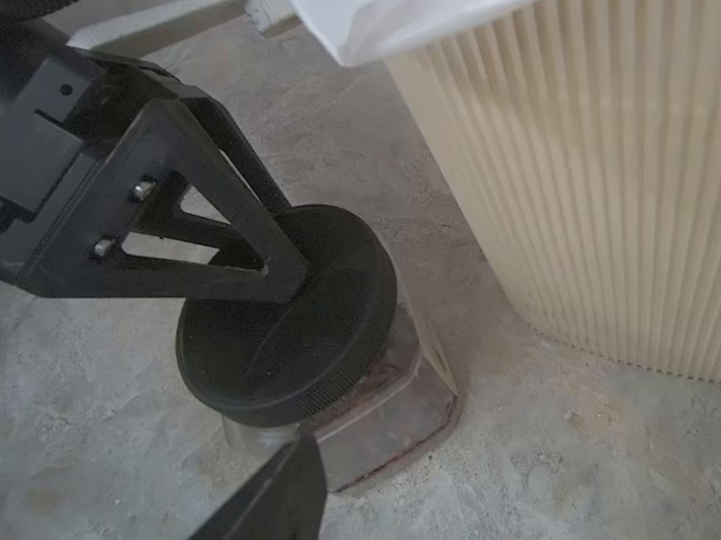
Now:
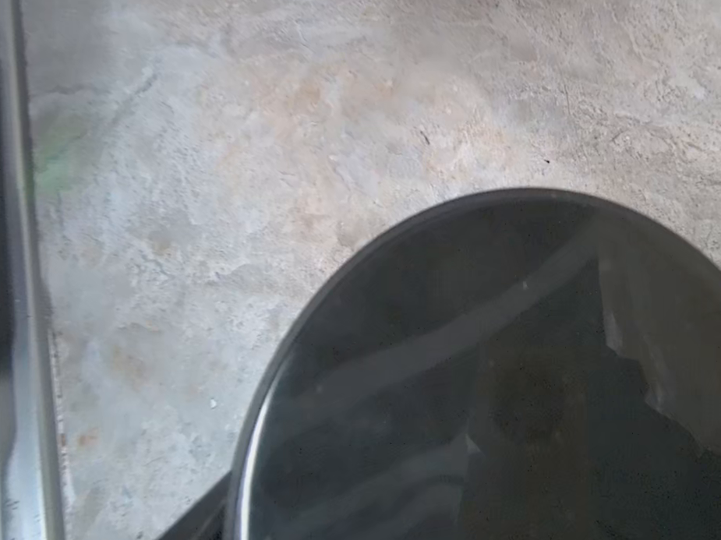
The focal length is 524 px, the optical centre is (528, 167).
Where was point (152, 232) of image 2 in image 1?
[56, 398]
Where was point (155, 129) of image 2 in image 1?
[52, 322]
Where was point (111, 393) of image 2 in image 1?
[30, 525]
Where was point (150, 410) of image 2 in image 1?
[65, 524]
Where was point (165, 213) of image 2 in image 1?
[66, 380]
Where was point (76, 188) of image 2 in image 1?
out of view
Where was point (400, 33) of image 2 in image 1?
hidden
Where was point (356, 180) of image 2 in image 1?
hidden
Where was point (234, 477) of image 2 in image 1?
on the gripper
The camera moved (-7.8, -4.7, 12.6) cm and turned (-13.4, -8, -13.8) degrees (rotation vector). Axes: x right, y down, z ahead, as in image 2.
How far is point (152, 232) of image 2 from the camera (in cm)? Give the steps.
In image 1: (56, 398)
Lens distortion: small, but non-square pixels can throw off triangulation
Depth by eye ≈ 25.8 cm
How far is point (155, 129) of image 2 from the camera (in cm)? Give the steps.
In image 1: (52, 322)
Lens distortion: small, but non-square pixels can throw off triangulation
Depth by eye ≈ 28.9 cm
